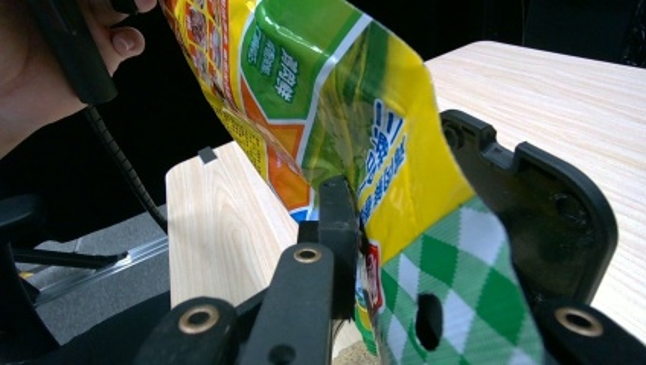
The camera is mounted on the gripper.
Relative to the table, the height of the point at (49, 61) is 20.1 cm.
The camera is 22.5 cm above the table.
